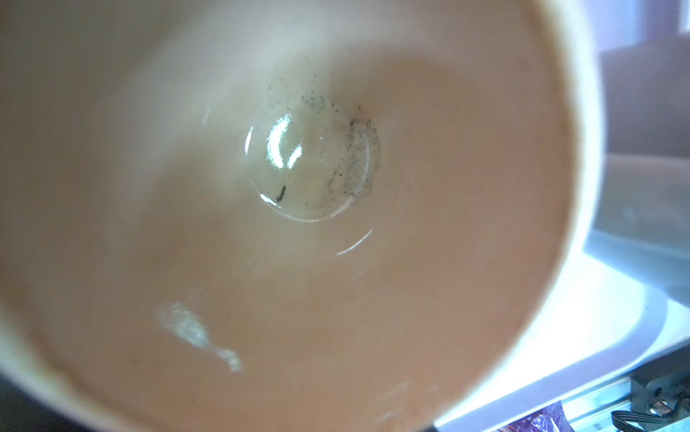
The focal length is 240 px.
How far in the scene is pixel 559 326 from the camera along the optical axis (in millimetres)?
166

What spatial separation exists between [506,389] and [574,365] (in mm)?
52

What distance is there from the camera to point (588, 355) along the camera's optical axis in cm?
17.8

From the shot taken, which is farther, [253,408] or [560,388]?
[560,388]

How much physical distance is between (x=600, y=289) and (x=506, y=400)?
0.324 ft

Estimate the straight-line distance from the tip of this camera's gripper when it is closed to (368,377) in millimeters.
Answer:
36

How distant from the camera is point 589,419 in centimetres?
21.1

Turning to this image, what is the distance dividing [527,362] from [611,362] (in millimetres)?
59

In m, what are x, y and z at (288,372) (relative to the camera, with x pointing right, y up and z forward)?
(-0.012, -0.036, 0.058)

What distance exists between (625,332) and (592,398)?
7.3cm

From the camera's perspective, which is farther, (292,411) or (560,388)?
(560,388)

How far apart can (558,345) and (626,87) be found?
15.6cm

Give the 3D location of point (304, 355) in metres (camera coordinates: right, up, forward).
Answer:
(-0.009, -0.034, 0.062)

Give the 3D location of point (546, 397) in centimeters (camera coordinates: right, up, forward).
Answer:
(14.9, -12.6, 17.4)

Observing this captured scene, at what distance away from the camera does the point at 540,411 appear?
7.09 inches

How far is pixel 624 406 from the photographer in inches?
8.23

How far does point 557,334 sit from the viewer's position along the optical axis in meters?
0.169

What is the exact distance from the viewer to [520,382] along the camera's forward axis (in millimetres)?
180

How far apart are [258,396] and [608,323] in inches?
9.45

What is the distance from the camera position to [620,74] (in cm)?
11.4

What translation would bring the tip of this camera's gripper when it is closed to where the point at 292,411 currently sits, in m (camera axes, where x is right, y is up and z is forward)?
(-0.009, 0.011, -0.042)

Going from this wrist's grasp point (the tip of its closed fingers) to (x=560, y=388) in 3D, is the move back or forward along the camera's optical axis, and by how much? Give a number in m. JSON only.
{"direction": "forward", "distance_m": 0.080}

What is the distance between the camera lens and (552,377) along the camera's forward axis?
0.586ft
